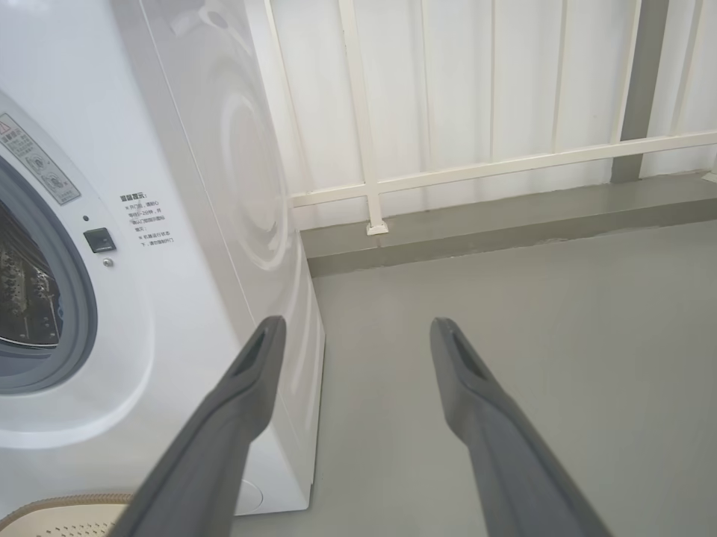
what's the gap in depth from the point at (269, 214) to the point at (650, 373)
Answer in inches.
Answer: 4.3
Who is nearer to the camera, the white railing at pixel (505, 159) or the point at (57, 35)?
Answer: point at (57, 35)
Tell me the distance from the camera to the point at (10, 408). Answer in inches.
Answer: 16.8
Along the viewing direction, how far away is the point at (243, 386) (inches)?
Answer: 3.1
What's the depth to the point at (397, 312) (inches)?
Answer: 38.8
